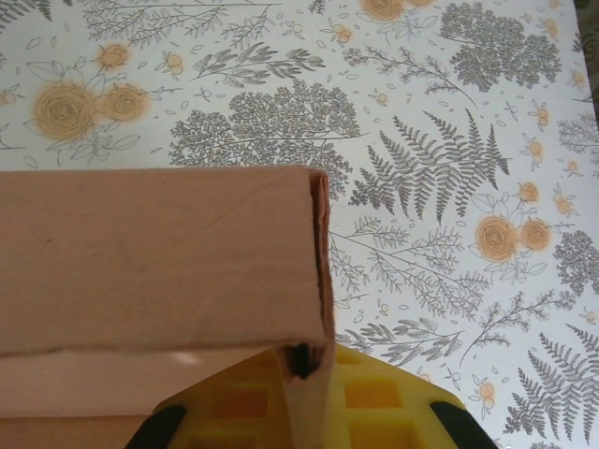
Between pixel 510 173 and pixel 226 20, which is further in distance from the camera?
pixel 510 173

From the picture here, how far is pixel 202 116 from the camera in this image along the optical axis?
11.34 inches

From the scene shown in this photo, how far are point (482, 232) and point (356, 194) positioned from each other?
0.396ft

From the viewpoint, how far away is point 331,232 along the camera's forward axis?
0.971ft

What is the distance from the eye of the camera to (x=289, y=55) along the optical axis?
30.8 centimetres

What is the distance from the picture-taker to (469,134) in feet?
1.09

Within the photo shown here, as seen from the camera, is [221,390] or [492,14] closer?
[221,390]

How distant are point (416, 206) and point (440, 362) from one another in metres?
0.13

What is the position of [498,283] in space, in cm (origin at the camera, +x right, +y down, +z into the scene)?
(17.2, 5.2, 31.9)

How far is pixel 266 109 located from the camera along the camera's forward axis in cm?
29.8

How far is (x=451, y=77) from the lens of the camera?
33.5 cm

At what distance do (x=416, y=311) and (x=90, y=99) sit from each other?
305 millimetres

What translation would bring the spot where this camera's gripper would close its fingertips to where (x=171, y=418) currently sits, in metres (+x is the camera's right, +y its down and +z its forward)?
(-0.023, -0.004, -0.034)

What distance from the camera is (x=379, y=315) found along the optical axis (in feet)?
0.97

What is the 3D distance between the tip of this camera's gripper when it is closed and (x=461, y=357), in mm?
260

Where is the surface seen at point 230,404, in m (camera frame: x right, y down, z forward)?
(-0.014, 0.035, 0.070)

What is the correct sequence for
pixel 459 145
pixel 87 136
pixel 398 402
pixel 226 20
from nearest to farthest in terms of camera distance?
pixel 398 402 → pixel 87 136 → pixel 226 20 → pixel 459 145

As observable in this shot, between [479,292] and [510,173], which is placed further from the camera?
[510,173]

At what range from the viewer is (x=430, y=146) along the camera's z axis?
1.058 feet

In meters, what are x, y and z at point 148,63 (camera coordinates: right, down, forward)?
(-0.121, -0.127, 0.285)

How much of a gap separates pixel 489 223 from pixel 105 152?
32.3cm

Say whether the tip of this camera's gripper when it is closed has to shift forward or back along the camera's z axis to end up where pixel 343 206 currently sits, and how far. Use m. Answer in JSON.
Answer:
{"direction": "forward", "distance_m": 0.208}

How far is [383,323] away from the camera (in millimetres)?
295

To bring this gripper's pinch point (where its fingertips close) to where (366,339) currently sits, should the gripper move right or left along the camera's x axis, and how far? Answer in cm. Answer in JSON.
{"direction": "right", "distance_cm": 5.0}

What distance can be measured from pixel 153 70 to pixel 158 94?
0.02 metres

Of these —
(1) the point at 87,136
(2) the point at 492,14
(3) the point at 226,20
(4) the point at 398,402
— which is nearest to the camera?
(4) the point at 398,402

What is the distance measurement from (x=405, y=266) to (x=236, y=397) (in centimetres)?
25.4
